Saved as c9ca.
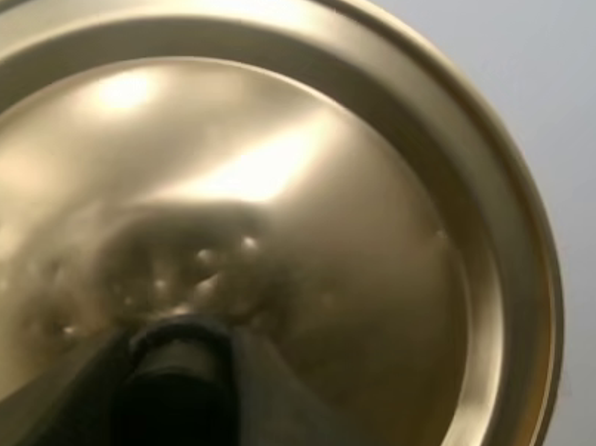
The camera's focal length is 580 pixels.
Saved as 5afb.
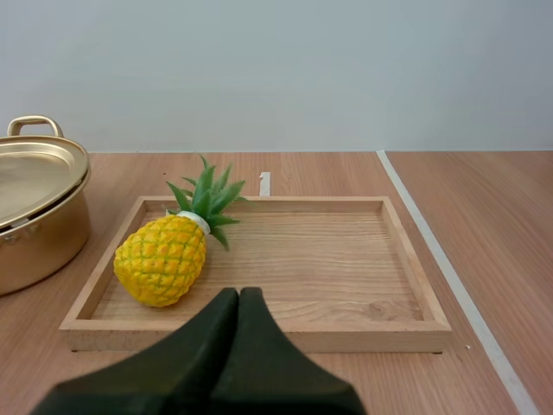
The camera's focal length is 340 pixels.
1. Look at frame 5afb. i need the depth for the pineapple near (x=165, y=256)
22.6 cm.
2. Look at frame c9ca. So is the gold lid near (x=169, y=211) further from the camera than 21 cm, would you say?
No.
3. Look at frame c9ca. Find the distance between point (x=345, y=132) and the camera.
Point (x=345, y=132) sits about 15.0 cm away.
